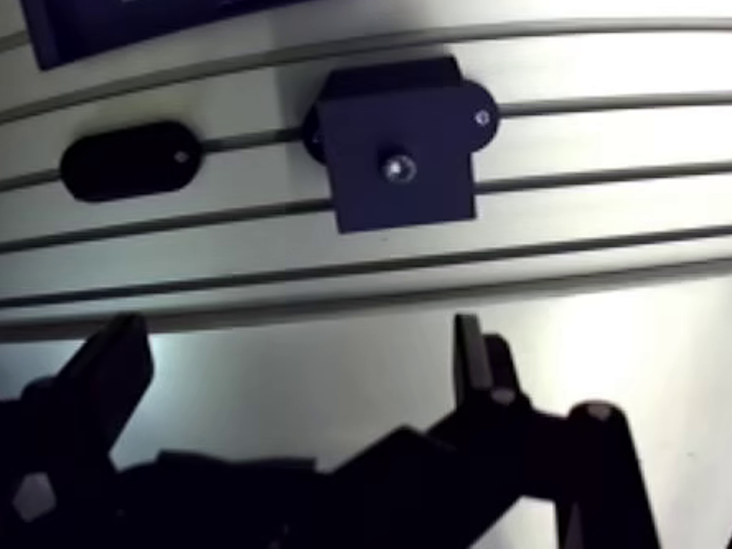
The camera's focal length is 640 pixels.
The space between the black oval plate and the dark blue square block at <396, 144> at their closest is 6.6cm.
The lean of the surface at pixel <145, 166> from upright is 72°.
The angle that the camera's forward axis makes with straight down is 30°.
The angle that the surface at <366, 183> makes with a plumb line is 87°.
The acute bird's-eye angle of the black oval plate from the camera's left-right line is 7°.
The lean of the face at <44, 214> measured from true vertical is 90°.
